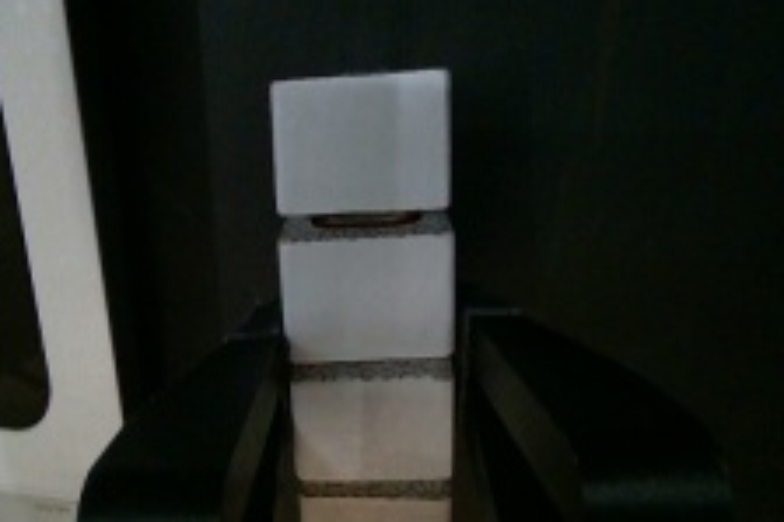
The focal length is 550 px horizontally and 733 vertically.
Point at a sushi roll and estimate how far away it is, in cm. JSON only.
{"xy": [365, 152], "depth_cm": 10.9}
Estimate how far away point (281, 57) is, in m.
0.15
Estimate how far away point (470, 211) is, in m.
0.15
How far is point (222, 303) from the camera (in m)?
0.17
